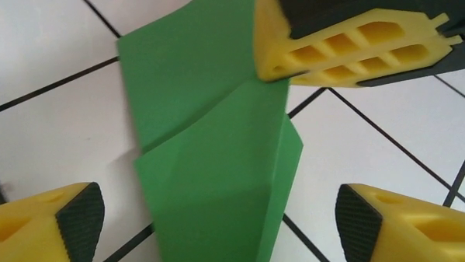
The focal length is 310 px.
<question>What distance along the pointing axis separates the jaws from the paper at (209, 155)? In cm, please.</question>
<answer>The approach depth from the fingertips to the paper at (209, 155) is about 3.1 cm.</answer>
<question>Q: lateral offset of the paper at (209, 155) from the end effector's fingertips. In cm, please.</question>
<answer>The lateral shift required before the jaws line up with the paper at (209, 155) is 0.4 cm left.</answer>
